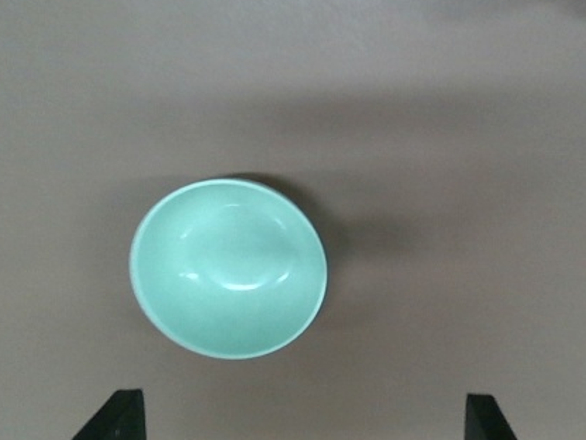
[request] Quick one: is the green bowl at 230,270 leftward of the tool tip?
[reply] Yes
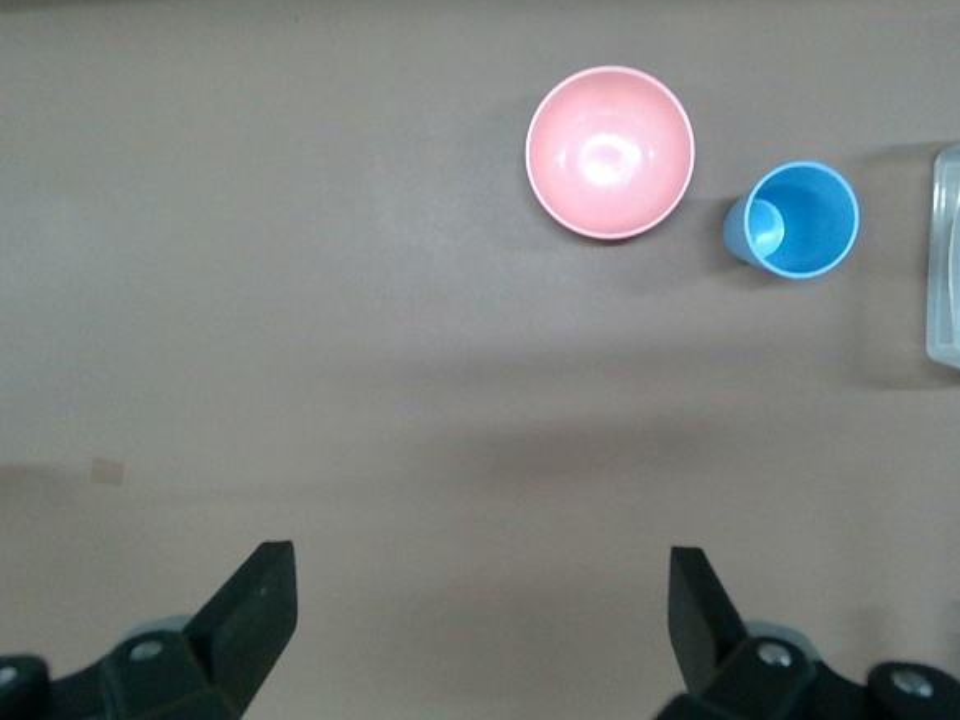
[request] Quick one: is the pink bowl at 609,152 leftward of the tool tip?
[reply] No
